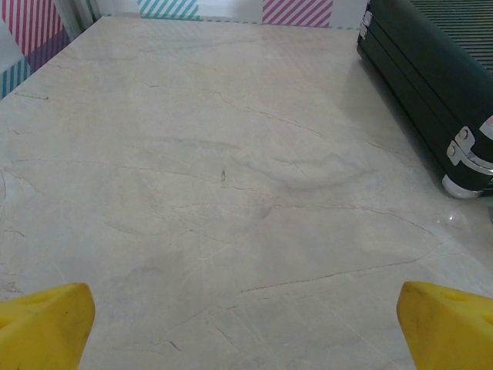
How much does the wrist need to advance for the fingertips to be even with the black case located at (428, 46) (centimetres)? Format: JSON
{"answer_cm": 15.3}
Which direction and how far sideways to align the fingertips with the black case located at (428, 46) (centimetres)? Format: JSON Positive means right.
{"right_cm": 12.5}
